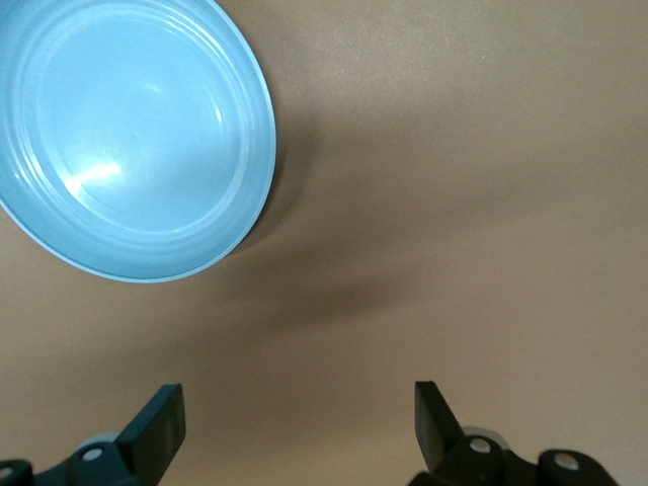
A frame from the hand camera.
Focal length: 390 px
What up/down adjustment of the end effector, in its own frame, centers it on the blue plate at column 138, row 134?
121 millimetres up
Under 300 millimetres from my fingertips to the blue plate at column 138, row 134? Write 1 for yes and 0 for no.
1
